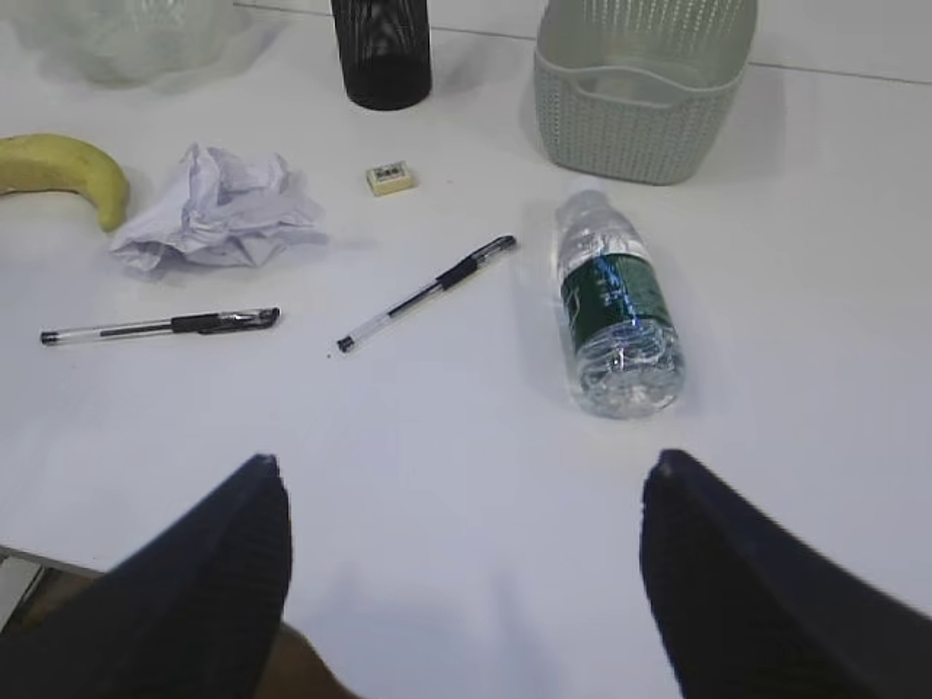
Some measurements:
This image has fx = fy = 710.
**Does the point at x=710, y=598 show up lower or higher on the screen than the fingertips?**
lower

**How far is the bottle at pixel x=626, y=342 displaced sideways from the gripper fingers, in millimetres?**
right 92 millimetres

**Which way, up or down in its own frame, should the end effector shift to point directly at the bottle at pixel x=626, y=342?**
down

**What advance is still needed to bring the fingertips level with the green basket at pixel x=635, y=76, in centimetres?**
roughly 41 centimetres

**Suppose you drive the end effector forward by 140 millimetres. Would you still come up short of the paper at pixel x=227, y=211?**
yep

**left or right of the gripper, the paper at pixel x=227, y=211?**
left

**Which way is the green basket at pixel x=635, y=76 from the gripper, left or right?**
right

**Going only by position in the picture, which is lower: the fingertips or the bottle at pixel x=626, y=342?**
the fingertips

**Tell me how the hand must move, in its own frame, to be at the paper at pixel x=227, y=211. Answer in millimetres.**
left 143 millimetres, down 51 millimetres, forward 346 millimetres

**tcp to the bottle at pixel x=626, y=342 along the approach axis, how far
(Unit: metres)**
roughly 0.24 metres

